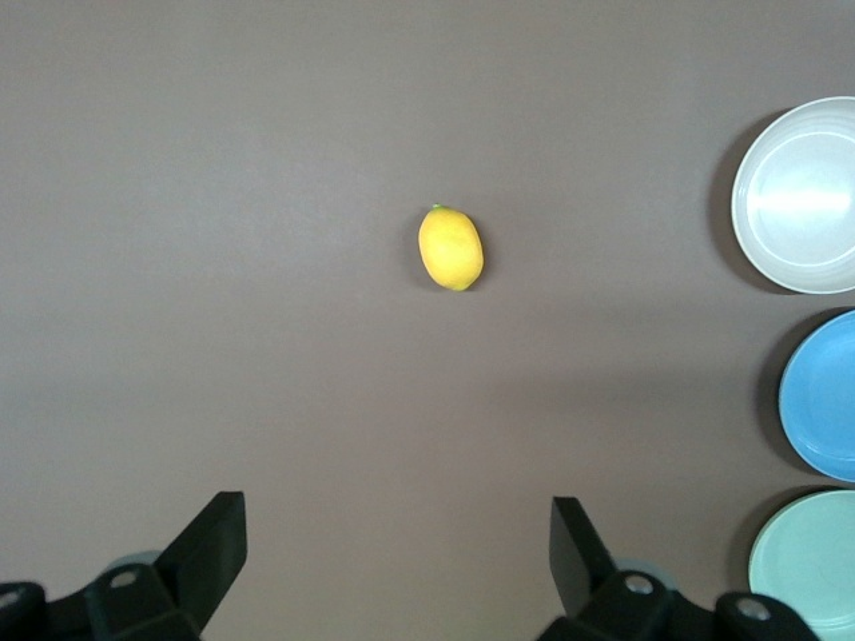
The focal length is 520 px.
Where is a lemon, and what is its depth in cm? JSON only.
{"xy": [449, 243], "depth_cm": 52.0}
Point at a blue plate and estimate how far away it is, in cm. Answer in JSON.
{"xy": [818, 386], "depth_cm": 57.1}
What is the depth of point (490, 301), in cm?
58.2
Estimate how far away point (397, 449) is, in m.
0.608
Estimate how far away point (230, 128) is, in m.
0.565
